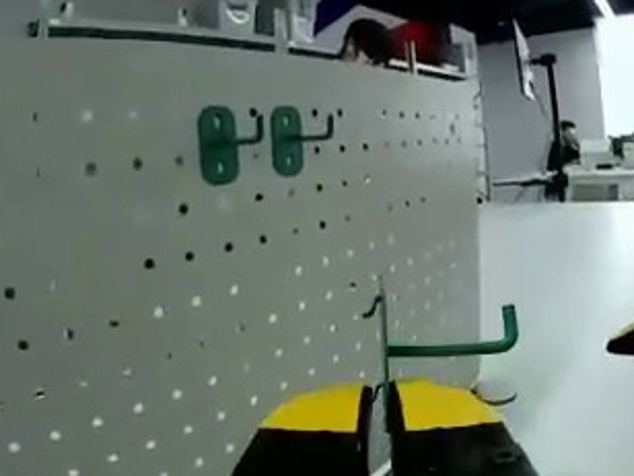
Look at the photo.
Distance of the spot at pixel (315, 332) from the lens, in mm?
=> 307 millimetres
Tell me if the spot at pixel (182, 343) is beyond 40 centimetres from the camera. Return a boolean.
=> false
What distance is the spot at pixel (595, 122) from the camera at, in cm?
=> 448 centimetres
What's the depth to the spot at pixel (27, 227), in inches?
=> 7 inches
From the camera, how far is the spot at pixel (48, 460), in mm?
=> 177 millimetres
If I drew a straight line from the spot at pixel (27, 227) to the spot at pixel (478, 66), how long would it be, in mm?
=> 5803 millimetres
